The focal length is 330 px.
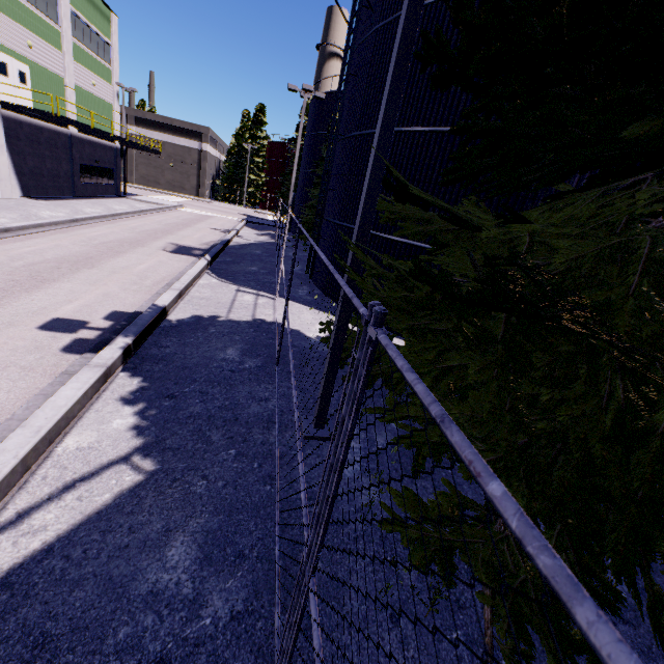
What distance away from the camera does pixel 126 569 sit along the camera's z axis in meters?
3.15

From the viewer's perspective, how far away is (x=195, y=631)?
2.81m

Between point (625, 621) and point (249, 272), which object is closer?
point (625, 621)

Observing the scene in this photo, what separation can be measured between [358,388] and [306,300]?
1139cm

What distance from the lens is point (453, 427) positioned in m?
0.80

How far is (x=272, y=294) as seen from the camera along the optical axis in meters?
12.6

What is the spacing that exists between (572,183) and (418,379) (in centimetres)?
963

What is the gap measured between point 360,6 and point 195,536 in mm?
15641

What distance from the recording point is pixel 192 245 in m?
18.8

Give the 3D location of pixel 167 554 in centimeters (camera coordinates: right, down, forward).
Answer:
(-165, 223, 332)

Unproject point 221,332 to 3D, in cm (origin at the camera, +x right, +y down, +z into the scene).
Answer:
(-289, 1, 867)

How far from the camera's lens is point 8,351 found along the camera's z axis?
6117mm

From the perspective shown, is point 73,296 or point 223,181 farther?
point 223,181

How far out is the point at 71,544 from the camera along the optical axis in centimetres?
337

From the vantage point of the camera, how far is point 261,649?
9.12 feet

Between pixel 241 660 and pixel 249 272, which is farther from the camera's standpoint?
pixel 249 272

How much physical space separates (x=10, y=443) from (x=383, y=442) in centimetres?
503

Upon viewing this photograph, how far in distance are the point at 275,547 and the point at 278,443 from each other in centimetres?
165

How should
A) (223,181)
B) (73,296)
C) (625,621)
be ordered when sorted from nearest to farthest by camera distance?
1. (625,621)
2. (73,296)
3. (223,181)

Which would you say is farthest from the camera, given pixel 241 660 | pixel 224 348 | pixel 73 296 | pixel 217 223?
pixel 217 223

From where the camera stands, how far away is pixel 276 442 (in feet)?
16.3

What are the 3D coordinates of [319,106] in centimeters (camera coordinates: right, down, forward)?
(-114, -1987, 2923)

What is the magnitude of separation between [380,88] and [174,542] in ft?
42.0
